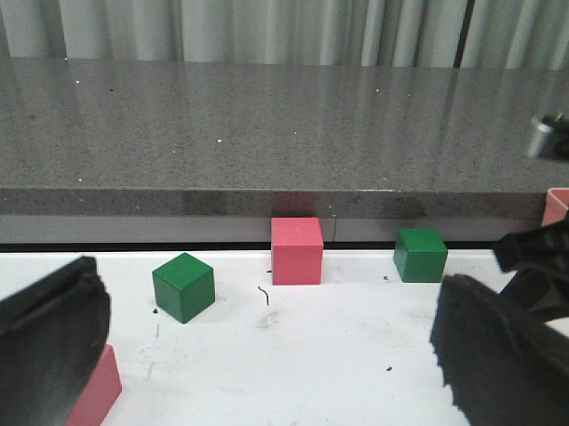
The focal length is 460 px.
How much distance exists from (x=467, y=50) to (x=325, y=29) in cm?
35.8

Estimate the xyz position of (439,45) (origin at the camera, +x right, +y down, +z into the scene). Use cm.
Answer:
(37.7, -41.0, 110.5)

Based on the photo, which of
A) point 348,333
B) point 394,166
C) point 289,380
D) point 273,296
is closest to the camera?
point 289,380

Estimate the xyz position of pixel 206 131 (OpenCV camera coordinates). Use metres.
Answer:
(-0.124, -0.129, 0.720)

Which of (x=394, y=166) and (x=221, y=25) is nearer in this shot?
(x=394, y=166)

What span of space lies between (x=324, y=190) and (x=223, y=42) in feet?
2.218

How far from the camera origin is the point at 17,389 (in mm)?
74

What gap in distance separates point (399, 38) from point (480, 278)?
0.725m

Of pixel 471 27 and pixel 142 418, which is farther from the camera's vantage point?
pixel 471 27

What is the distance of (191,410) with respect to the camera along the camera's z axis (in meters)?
0.417

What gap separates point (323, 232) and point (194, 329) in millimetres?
213

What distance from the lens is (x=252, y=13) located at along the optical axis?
1.057 meters

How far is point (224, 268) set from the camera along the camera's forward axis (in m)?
0.583

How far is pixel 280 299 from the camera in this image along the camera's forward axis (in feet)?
1.770

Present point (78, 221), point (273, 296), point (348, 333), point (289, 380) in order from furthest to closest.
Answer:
point (78, 221) > point (273, 296) > point (348, 333) > point (289, 380)

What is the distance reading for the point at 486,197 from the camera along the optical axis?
586mm

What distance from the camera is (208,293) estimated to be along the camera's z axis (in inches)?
20.34

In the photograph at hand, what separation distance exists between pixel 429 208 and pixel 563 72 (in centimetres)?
78.7

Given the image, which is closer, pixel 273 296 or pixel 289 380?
pixel 289 380

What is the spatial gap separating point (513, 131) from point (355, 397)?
1.799 ft

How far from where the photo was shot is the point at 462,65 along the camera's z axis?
3.722ft

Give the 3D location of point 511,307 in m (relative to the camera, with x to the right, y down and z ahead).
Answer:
(0.040, 0.017, 0.082)

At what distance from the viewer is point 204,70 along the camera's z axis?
1.029 metres
